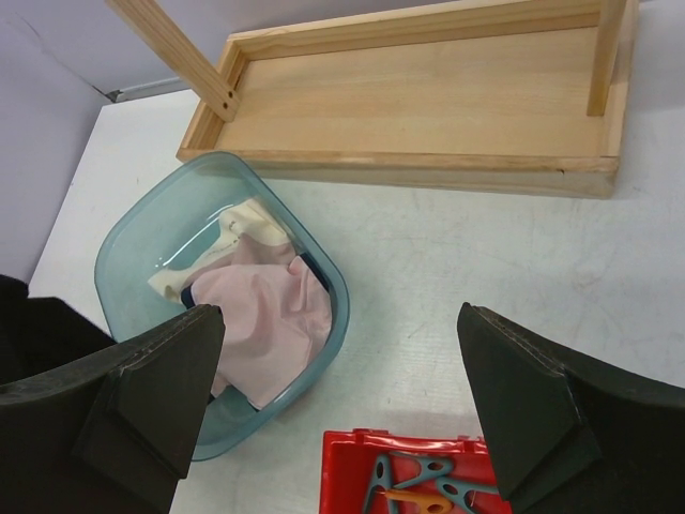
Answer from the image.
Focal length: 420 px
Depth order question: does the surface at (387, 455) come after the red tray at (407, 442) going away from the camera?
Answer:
yes
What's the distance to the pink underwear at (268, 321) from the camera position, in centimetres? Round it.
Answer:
45 cm
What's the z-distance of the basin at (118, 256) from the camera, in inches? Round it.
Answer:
22 in
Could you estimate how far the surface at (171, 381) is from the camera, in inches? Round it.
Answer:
4 in
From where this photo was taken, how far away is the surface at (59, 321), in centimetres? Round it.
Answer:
30 cm
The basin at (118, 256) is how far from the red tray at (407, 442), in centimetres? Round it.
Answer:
45 cm
